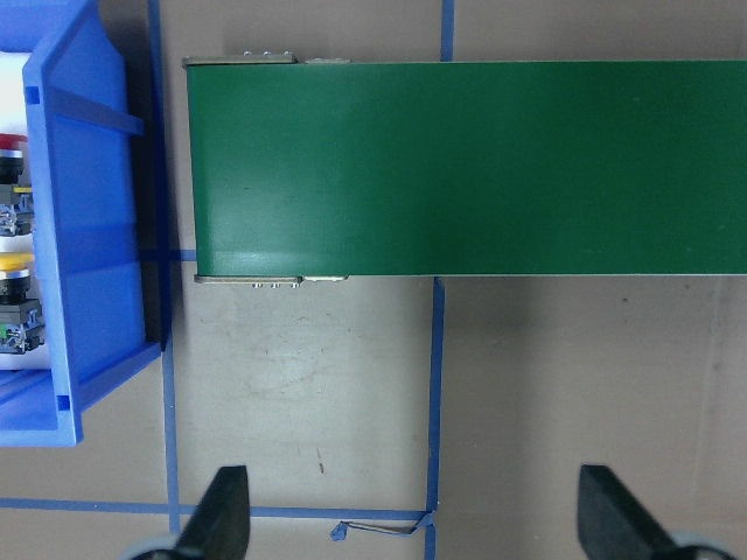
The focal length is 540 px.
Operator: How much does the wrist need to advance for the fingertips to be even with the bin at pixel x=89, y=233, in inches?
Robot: Close to 9.1 in.
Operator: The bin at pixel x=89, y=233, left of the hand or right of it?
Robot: Hmm, left.
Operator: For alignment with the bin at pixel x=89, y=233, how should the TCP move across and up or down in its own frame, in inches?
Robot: Go 8.6 in left and 2.6 in up.
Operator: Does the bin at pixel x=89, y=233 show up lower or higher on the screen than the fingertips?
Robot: In the picture, the bin at pixel x=89, y=233 appears higher than the fingertips.
